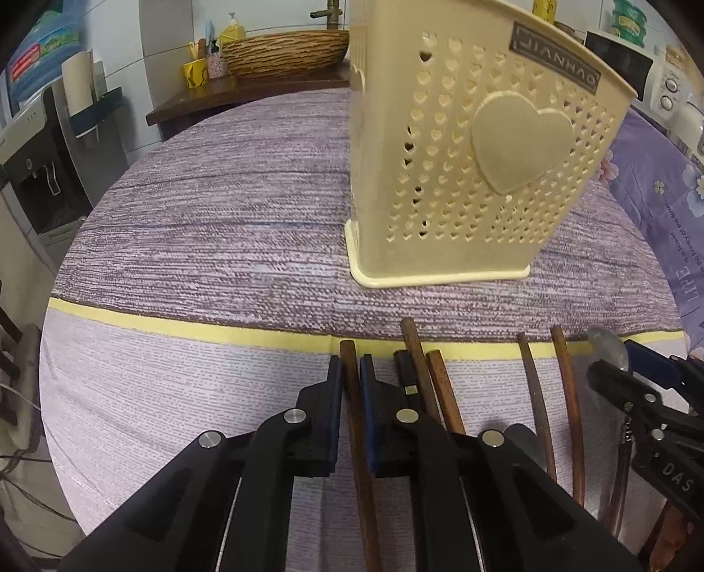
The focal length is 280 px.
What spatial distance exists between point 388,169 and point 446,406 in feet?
0.352

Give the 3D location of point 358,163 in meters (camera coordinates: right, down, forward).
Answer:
(0.003, -0.055, 0.115)

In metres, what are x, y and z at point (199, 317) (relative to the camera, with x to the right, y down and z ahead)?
(-0.089, 0.018, 0.142)

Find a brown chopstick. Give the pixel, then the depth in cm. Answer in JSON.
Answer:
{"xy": [356, 423], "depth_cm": 11.0}

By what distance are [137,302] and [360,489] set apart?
0.174 metres

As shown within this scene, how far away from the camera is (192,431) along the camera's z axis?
0.104 metres

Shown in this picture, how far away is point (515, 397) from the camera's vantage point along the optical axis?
0.121 metres

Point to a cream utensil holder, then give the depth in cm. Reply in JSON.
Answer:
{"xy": [476, 162], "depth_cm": 9.8}

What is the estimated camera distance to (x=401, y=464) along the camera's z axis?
0.061 metres

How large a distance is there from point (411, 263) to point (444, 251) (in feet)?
0.064

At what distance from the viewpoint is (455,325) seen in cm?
14.8

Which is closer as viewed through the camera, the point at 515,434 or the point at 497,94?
the point at 497,94

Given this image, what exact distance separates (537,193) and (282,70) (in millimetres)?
724

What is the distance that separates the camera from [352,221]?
183 mm

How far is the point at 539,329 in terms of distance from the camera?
0.484 ft

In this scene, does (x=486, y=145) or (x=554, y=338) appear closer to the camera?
(x=486, y=145)

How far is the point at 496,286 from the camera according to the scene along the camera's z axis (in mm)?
167

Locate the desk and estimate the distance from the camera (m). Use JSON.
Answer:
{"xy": [215, 261], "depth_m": 0.168}

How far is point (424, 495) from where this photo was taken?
45mm
